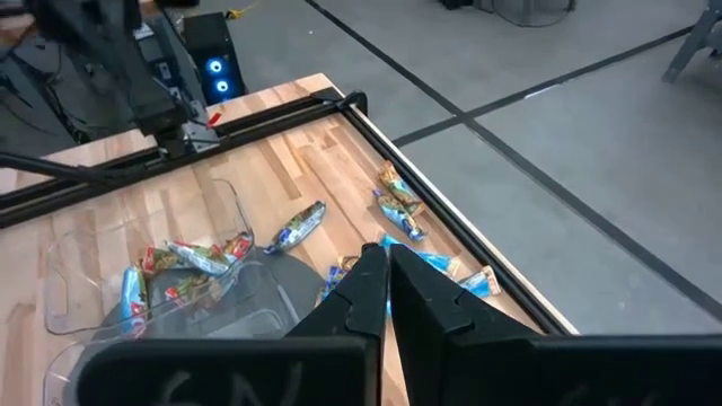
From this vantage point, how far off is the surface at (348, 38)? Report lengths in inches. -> 119.7 in
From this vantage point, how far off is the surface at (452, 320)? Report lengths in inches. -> 2.5 in
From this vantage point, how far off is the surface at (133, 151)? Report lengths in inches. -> 30.5 in
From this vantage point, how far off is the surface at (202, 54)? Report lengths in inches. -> 74.8 in
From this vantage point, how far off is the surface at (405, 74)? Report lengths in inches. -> 103.6 in
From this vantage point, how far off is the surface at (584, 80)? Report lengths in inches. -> 99.2 in
